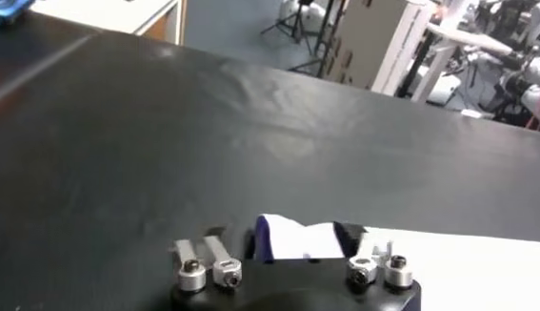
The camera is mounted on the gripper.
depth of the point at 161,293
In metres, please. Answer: 0.221 m
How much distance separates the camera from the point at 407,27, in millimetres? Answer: 1172 mm
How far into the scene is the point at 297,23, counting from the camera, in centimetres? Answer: 344.1 cm
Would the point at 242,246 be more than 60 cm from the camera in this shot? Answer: nope
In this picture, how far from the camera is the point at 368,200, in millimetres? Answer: 348 mm
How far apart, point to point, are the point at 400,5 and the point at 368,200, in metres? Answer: 1.100 m
